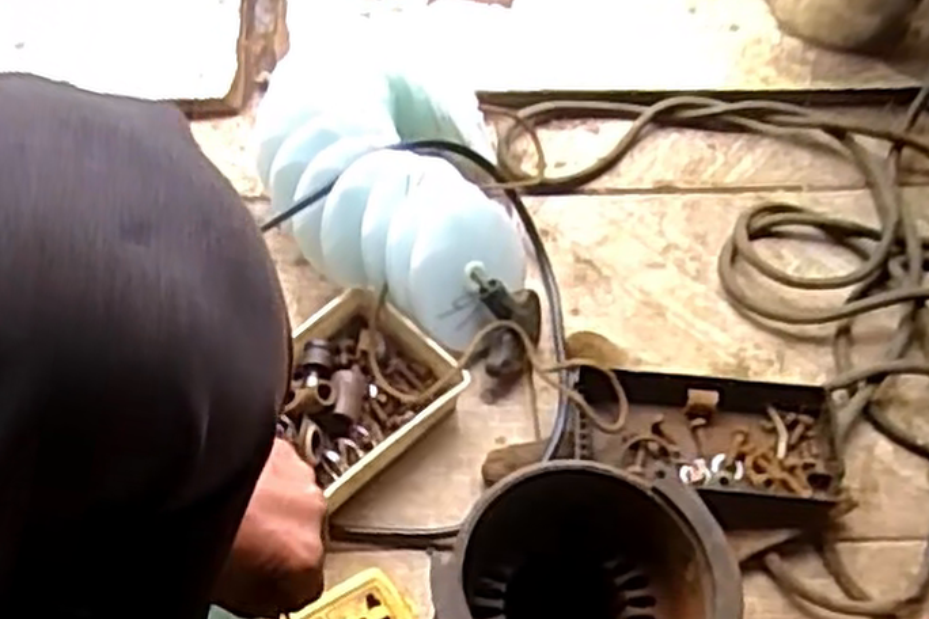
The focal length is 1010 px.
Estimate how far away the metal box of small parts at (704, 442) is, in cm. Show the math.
Opposite edges: (568, 433), (839, 458)
True size ≈ 19.2 cm
Size in the image = √((839 − 568)² + (458 − 433)²) = 272 px
Depth = focal length × true size / size in the image = 1010 × 19.2 / 272 = 71.3 cm
